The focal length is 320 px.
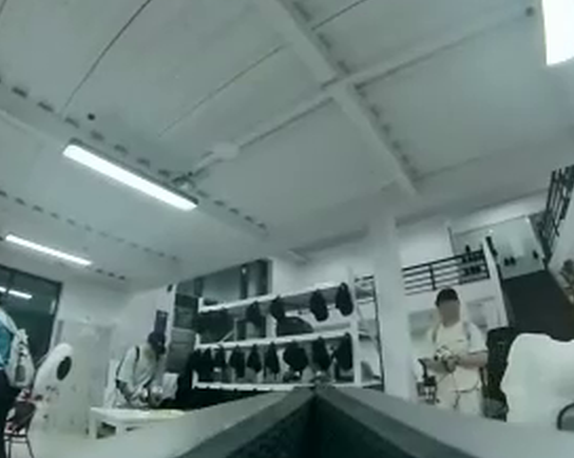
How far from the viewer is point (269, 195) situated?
3292 millimetres

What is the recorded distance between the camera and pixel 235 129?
7.920 feet

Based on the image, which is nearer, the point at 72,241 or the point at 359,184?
the point at 359,184

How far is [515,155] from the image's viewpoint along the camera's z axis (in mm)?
2417

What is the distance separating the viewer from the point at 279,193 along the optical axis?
3270 mm

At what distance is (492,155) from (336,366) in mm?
2358

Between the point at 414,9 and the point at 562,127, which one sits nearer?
the point at 414,9

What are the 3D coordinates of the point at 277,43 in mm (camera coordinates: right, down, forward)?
(-67, -1118, 1743)

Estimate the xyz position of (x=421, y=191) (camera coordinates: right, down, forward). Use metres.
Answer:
(1.301, -0.370, 2.912)

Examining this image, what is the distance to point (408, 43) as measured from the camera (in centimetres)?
168.3

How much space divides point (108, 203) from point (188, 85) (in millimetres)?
2013

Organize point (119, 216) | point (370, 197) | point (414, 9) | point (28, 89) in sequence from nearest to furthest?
point (414, 9) → point (28, 89) → point (370, 197) → point (119, 216)

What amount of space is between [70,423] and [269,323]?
3845 mm

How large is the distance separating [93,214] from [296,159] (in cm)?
259.7

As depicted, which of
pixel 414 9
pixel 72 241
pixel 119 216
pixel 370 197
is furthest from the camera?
pixel 72 241

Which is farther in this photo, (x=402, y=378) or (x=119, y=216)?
(x=119, y=216)

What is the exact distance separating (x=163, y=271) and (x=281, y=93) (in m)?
3.965

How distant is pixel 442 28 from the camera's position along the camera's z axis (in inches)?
61.59

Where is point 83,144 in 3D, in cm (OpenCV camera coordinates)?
(-144.1, -58.8, 200.4)

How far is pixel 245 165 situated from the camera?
2847 mm

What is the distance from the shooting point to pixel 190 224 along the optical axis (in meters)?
3.840

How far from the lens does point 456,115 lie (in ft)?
7.146

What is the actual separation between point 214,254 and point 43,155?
8.491 feet
